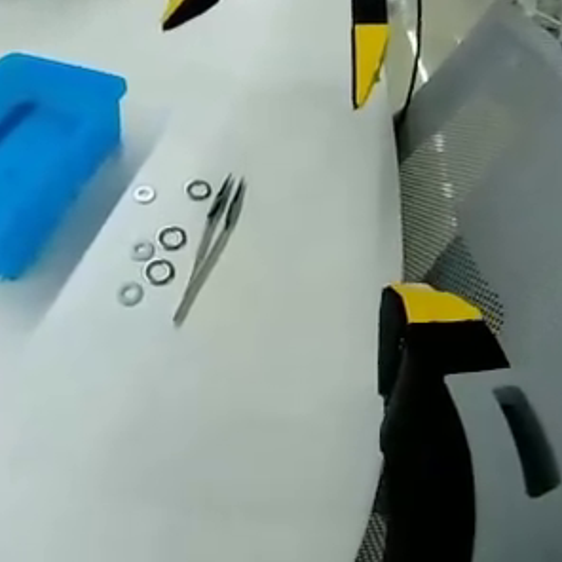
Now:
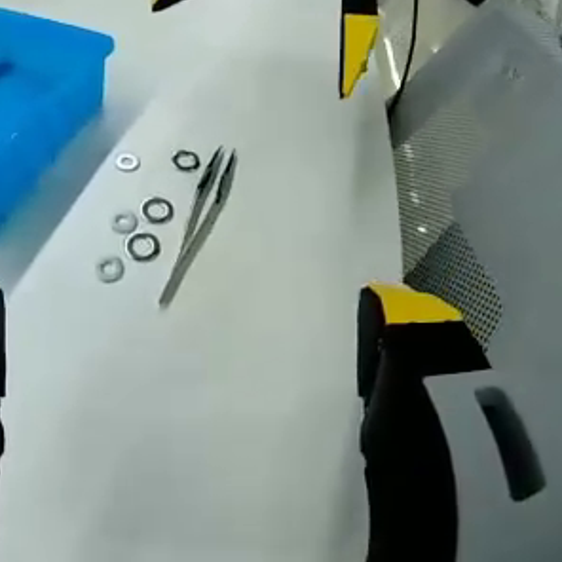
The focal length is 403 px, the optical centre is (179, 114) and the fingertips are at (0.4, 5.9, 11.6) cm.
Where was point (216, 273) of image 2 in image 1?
[228, 293]
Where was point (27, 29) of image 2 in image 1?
[48, 73]
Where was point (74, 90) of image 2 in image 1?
[94, 130]
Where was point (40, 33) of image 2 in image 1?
[60, 76]
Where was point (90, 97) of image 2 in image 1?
[108, 136]
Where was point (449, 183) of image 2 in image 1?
[454, 193]
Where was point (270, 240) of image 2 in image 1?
[276, 261]
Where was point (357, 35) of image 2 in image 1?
[368, 45]
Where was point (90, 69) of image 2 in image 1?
[106, 111]
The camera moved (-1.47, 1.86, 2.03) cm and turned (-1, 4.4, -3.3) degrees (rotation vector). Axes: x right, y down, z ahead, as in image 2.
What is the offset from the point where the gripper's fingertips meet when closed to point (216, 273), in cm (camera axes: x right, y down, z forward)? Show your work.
In image 1: (228, 293)
Lens distortion: large, but it has little effect on this depth
Corrected for the turn = (228, 293) rotated by (1, -4.4, 3.3) degrees = (187, 285)
Shift in x = 187 − 216 = -29 px
Pixels from centre = 187 − 179 = 8 px
Depth = (focal length × move right − pixels from centre × move ahead) ÷ shift = (403 × (-1.47) − 8 × 2.03) ÷ (-29) = (-592.41 − 16.24) ÷ (-29) = -608.65 ÷ (-29) = 21.0 cm
Right of the camera ≈ 2.0 cm
Down from the camera ≈ 8.8 cm
From the fingertips = (right, down, depth) − fingertips = (2.0, 8.8, 21.0) − (0.4, 5.9, 11.6) = (1.6, 2.9, 9.4) cm
Would the fingertips close on that exact spot? no
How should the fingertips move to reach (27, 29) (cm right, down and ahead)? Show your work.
In image 1: (48, 73)
Lens distortion: too large to triangulate
Depth by eye ≈ 29.4 cm
Right of the camera ≈ -11.9 cm
Down from the camera ≈ -6.7 cm
From the fingertips = (right, down, depth) − fingertips = (-11.9, -6.7, 29.4) − (0.4, 5.9, 11.6) = (-12.3, -12.6, 17.8) cm
Would the fingertips close on that exact spot? no
